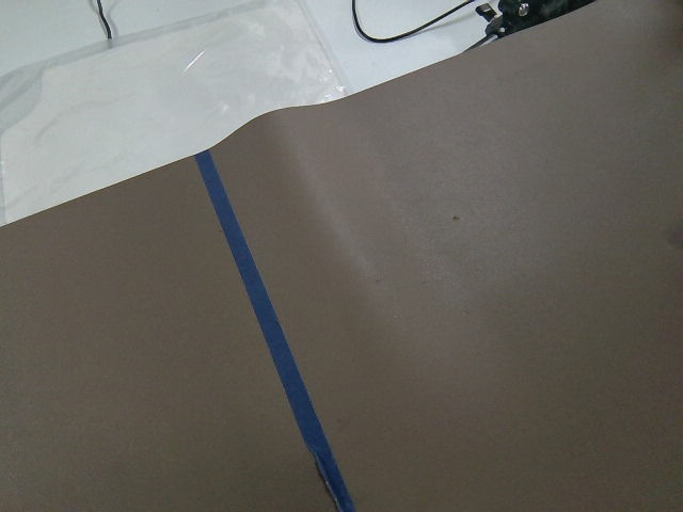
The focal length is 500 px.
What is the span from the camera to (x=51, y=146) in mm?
469

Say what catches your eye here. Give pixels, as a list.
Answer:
- clear plastic bag (161, 85)

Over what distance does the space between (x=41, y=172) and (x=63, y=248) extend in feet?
0.677

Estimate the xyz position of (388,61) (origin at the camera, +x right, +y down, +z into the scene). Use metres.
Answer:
(0.047, -0.200, 0.502)

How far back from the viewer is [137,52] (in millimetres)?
526

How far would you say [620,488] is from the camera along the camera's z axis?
21.9 centimetres

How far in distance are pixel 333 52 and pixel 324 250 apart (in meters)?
0.308

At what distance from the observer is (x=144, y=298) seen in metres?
0.278

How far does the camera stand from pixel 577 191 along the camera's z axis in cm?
29.0

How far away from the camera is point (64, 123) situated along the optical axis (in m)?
0.483

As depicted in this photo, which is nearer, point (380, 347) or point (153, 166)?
point (380, 347)

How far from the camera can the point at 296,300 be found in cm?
27.1

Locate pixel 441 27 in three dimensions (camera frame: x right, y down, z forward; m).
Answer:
(0.104, -0.244, 0.522)

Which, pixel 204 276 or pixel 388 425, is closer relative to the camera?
pixel 388 425

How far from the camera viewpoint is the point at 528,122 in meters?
0.318

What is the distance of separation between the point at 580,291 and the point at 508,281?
0.120ft

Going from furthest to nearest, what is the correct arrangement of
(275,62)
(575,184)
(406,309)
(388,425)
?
(275,62), (575,184), (406,309), (388,425)

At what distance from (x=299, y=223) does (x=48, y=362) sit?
155mm
